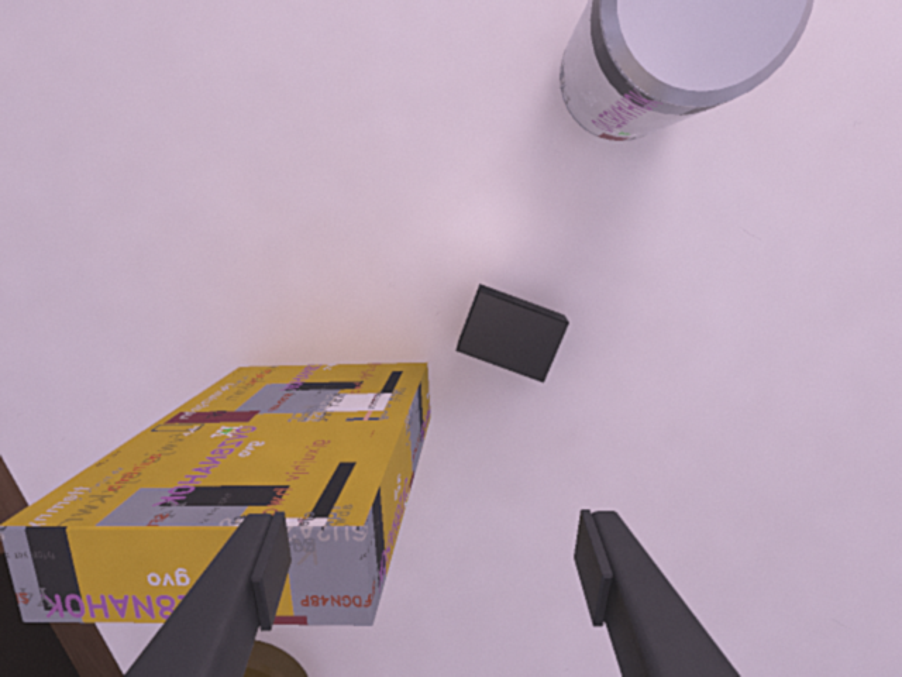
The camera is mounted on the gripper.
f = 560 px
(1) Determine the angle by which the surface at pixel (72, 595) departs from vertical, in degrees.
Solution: 90°
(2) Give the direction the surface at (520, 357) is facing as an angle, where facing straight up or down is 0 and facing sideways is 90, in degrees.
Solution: 0°
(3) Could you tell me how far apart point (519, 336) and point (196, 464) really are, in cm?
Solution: 16.9 cm
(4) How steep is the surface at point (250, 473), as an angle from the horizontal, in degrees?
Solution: 90°
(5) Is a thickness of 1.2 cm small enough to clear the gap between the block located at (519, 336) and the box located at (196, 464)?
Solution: yep
